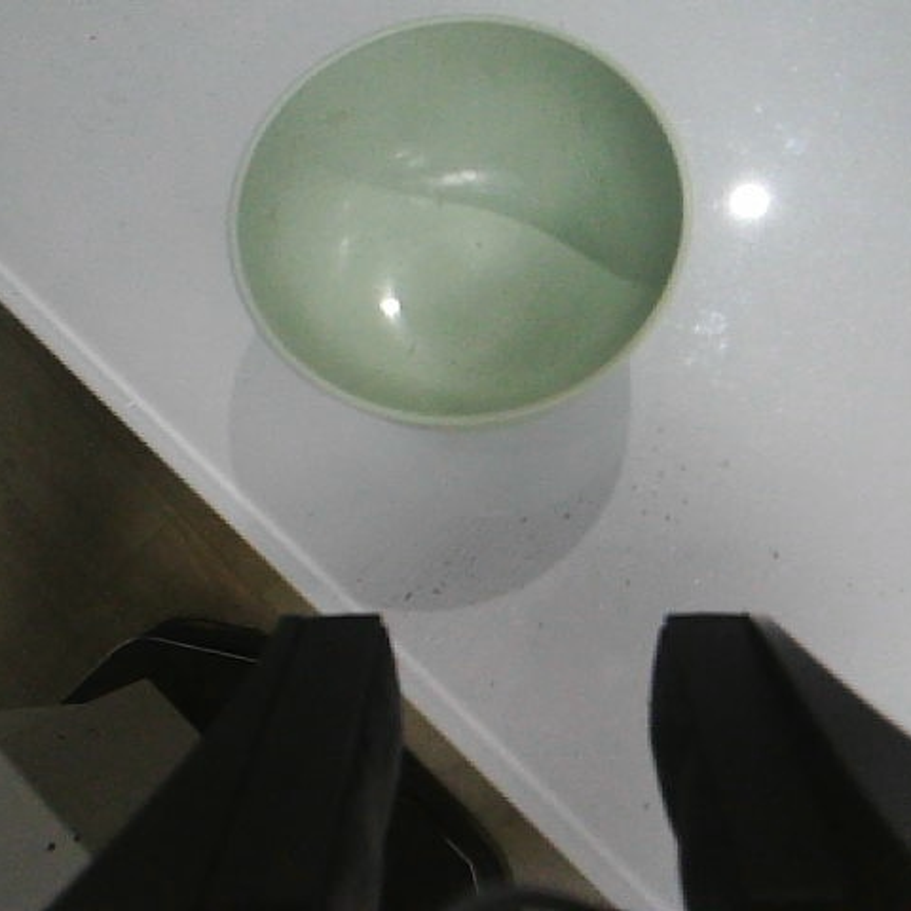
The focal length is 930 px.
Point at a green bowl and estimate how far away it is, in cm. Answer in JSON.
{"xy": [456, 226], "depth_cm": 31.6}
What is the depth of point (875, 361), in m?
0.313
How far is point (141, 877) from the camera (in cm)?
7.2
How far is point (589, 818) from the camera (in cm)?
27.8
